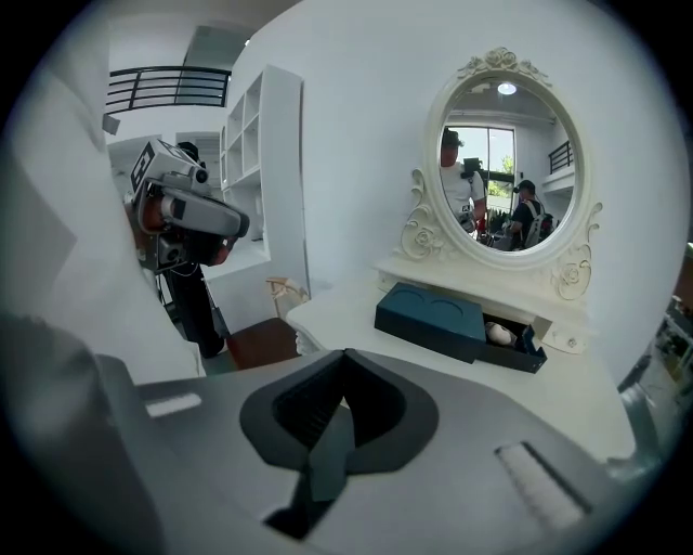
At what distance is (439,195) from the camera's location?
18.00 inches

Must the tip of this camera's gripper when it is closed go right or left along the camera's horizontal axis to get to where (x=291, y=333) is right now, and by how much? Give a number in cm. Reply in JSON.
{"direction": "left", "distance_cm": 30.2}

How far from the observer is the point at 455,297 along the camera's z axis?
429mm

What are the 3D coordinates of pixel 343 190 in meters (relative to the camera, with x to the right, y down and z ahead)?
(-0.017, -0.415, 0.746)

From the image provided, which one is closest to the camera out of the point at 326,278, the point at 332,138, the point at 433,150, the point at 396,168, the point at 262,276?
the point at 433,150

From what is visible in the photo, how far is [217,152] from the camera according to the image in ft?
5.148

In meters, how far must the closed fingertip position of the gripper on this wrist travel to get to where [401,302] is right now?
0.316

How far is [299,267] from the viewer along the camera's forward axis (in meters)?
1.063

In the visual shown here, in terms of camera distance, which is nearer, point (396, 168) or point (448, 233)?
point (448, 233)

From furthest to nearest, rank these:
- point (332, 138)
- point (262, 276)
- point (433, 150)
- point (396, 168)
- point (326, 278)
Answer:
point (326, 278), point (262, 276), point (332, 138), point (396, 168), point (433, 150)

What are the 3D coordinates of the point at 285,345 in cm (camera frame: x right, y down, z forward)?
(-32.2, 36.4, 78.0)

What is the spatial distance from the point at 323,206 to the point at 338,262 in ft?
1.077

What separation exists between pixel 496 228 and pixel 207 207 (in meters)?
0.677

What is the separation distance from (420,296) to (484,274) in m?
0.254

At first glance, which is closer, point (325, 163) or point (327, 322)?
point (327, 322)

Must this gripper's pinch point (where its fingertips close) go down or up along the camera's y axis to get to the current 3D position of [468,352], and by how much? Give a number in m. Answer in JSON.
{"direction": "down", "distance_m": 0.110}

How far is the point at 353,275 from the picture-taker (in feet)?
2.890

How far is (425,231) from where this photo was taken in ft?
1.722

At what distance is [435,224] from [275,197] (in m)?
0.799

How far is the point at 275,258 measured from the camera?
90.8 centimetres

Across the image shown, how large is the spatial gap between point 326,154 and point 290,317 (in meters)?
0.801

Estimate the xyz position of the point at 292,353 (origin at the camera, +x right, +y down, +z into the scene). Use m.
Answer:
(-0.267, 0.387, 0.735)

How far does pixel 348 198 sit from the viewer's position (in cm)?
74.7

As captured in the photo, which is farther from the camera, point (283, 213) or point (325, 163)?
point (283, 213)

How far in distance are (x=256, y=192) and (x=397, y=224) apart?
126.9cm

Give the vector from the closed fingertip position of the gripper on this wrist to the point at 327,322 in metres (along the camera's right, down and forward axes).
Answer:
(-0.047, 0.075, 0.324)

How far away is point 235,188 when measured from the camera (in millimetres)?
1093
